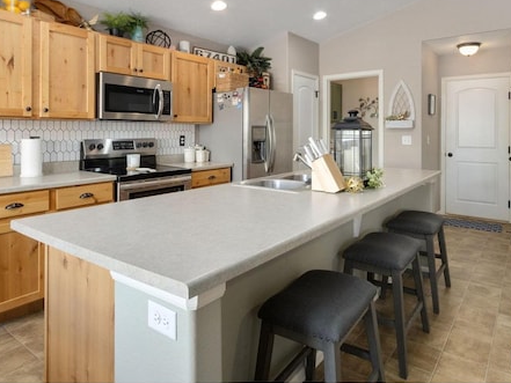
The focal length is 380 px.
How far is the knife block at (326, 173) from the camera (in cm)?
208.0
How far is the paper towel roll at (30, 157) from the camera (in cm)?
282.8
